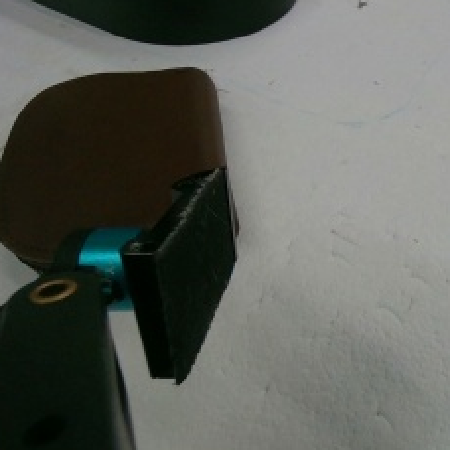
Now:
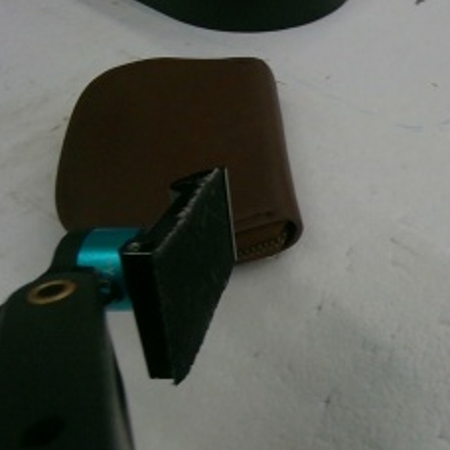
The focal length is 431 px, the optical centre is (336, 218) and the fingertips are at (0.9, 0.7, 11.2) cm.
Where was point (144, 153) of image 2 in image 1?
[82, 165]
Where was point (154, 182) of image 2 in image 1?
[94, 193]
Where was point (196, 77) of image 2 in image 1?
[135, 89]
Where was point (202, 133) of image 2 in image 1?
[140, 141]
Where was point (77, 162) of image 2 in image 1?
[14, 178]
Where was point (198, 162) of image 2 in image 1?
[139, 171]
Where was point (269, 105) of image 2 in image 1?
[210, 112]
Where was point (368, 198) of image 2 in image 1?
[309, 194]
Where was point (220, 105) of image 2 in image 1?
[158, 114]
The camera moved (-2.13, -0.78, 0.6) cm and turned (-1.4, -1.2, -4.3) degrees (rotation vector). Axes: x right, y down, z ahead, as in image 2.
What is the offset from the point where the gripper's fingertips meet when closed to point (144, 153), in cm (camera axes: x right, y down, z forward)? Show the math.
Same point in image 1: (82, 165)
Lens distortion: small
Corrected for the turn = (82, 165) rotated by (1.4, 1.2, 4.3) degrees = (98, 137)
Parallax in x = 98 - 144 = -46 px
Pixels from centre = 98 - 336 = -238 px
Depth = (focal length * move right - pixels from centre * move ahead) / parallax = (431 * (-2.13) - (-238) * 0.6) / (-46) = (-918.03 - (-142.8)) / (-46) = -775.23 / (-46) = 16.9 cm
Right of the camera = (x - centre x) * depth / focal length = (144 - 336) * 16.9 / 431 = -7.5 cm
Down from the camera = (y - centre y) * depth / focal length = (153 - 218) * 16.9 / 431 = -2.5 cm
Offset = (right, down, depth) - fingertips = (-7.5, -2.5, 16.9) - (0.9, 0.7, 11.2) = (-8.4, -3.2, 5.7) cm
If I closed now, would that point be between the fingertips? no
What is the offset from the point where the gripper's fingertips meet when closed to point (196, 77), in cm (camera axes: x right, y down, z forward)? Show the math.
Same point in image 1: (135, 89)
Lens distortion: small
Corrected for the turn = (135, 89) rotated by (1.4, 1.2, 4.3) degrees = (155, 64)
Parallax in x = 155 - 196 = -41 px
Pixels from centre = 155 - 336 = -181 px
Depth = (focal length * move right - pixels from centre * move ahead) / parallax = (431 * (-2.13) - (-181) * 0.6) / (-41) = (-918.03 - (-108.6)) / (-41) = -809.43 / (-41) = 19.7 cm
Right of the camera = (x - centre x) * depth / focal length = (196 - 336) * 19.7 / 431 = -6.4 cm
Down from the camera = (y - centre y) * depth / focal length = (77 - 218) * 19.7 / 431 = -6.4 cm
Offset = (right, down, depth) - fingertips = (-6.4, -6.4, 19.7) - (0.9, 0.7, 11.2) = (-7.3, -7.1, 8.5) cm
If I closed now, would that point be between the fingertips? no
